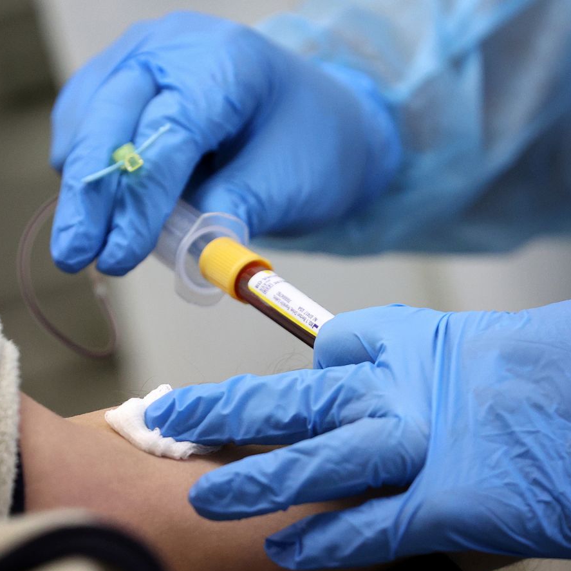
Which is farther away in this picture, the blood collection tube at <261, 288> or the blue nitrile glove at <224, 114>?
The blue nitrile glove
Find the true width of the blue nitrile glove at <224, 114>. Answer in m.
0.092 m
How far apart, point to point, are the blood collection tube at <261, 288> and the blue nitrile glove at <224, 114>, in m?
0.109 m
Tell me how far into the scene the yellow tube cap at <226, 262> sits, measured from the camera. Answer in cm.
44.7 cm
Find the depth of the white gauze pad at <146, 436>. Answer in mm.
403 mm
